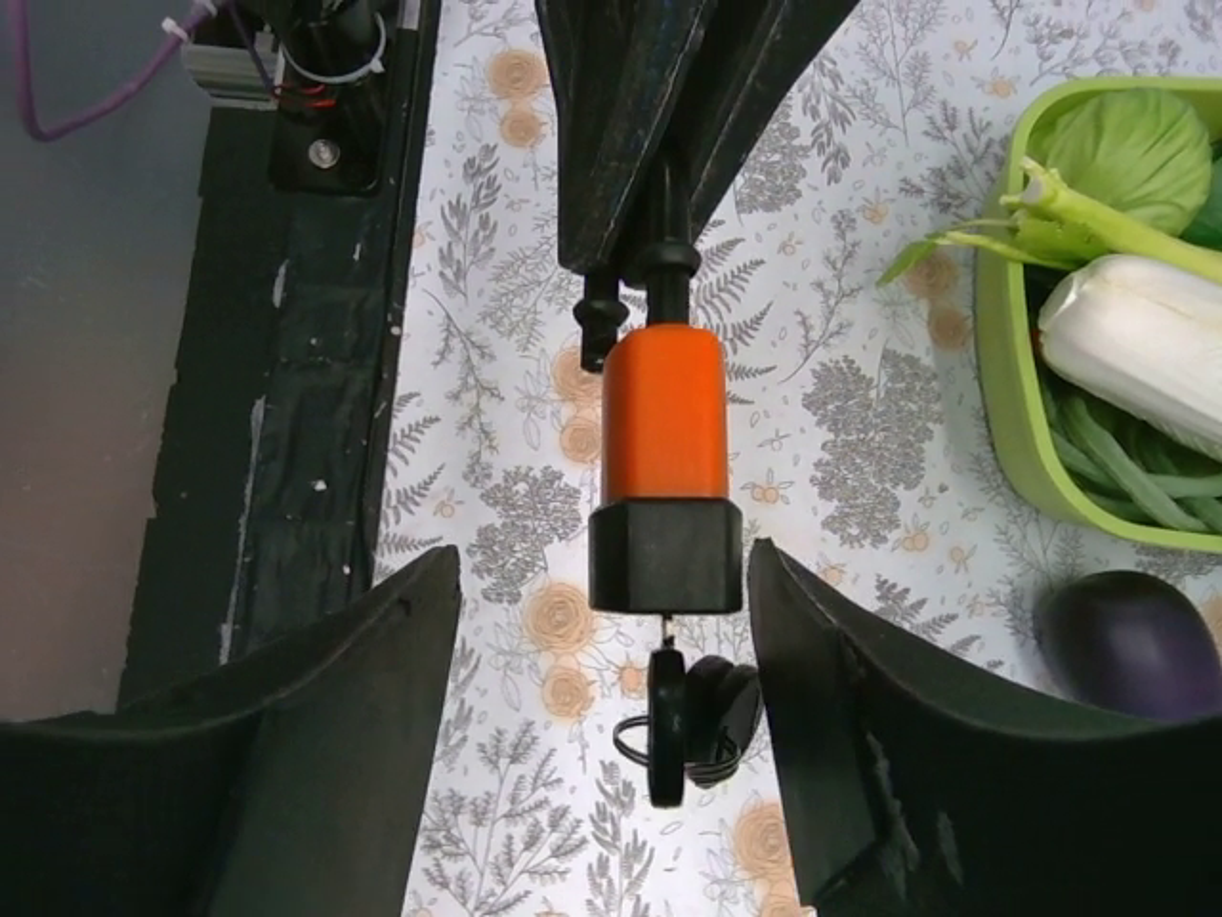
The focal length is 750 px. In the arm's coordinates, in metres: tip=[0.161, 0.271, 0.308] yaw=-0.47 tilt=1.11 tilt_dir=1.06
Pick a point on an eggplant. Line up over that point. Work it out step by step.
Eggplant: pixel (1127, 644)
Going straight down, the gripper lands at: (604, 563)
Offset right in the picture ~ 0.288 m
Offset up in the picture ~ -0.015 m
Picture right, in the arm's axes = (cos(yaw), sin(yaw)) = (cos(-0.47), sin(-0.47)) = (0.892, -0.453)
Picture up, in the arm's axes = (-sin(yaw), cos(yaw)) = (0.453, 0.892)
Move = offset right * picture right + offset up * picture up = 0.288 * (0.892, -0.453) + (-0.015) * (0.453, 0.892) = (0.250, -0.144) m
New position = tip + move = (0.161, 0.271) + (0.250, -0.144) = (0.411, 0.127) m
Length of the move = sqrt(0.250**2 + (-0.144)**2) = 0.289 m
Lined up before the move (within 0.02 m)? 0.289 >= 0.02, so no
